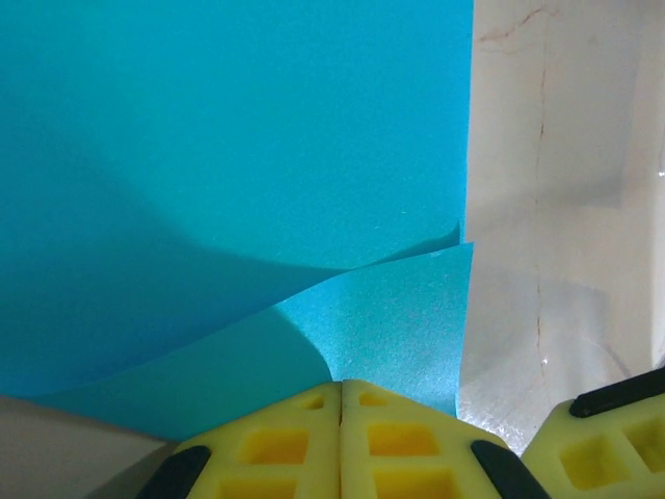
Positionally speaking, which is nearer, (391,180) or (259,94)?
(259,94)

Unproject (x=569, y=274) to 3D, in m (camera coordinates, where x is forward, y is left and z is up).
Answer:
(0.171, -0.100, -0.011)

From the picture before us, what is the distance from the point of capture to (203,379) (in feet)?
0.229

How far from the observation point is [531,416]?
173 mm

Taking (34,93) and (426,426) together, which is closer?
(34,93)

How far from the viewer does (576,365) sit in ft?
0.652

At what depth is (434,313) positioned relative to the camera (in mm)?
110

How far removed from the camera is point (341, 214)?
0.084m

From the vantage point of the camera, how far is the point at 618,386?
0.297 ft

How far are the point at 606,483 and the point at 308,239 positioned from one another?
74 millimetres

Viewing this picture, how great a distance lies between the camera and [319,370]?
8.7 cm

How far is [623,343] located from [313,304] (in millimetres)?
251

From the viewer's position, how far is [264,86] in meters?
0.068

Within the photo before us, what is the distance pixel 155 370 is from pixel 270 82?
0.050 m

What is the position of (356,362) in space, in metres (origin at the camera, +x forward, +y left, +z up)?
(0.094, -0.005, -0.026)

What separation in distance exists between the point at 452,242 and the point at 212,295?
6.8 centimetres

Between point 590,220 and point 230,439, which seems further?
point 590,220

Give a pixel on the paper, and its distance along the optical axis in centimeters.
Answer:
(260, 135), 6.9 centimeters
